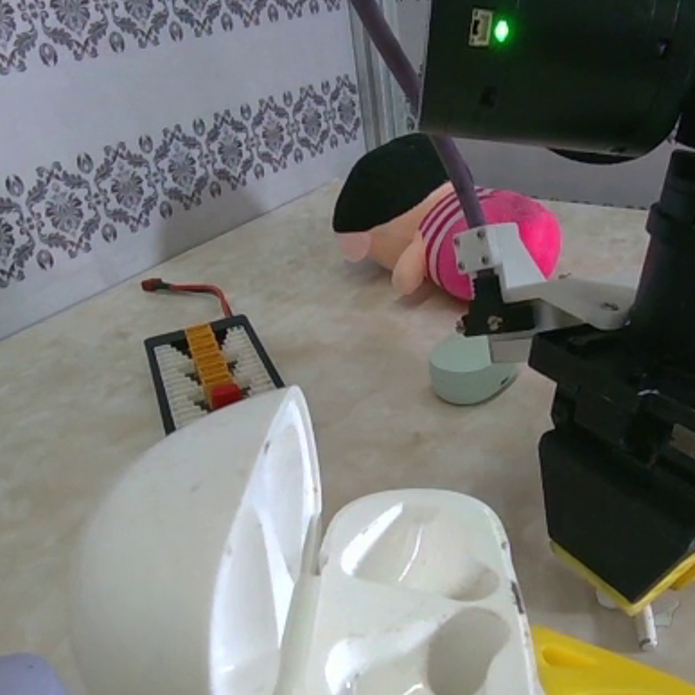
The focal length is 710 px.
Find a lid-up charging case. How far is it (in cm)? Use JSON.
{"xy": [232, 629], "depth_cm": 5.7}
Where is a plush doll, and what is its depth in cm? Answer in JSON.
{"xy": [399, 218], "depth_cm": 50.1}
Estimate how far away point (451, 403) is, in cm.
39.4
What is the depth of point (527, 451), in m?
0.35
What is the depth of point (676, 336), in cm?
19.4
